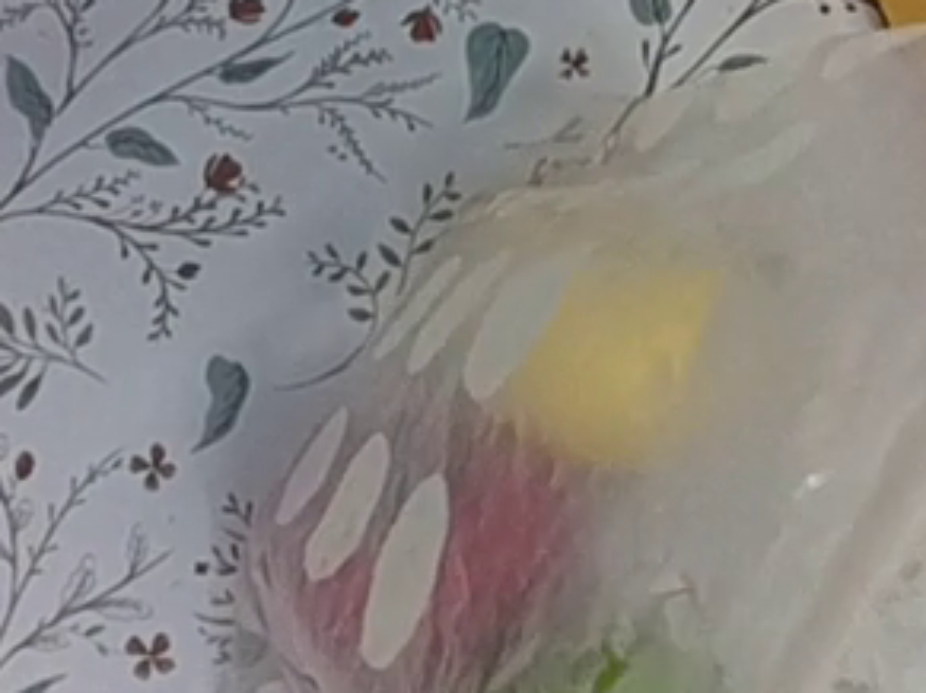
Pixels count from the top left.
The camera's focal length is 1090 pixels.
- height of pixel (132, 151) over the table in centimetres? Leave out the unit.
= 0.0
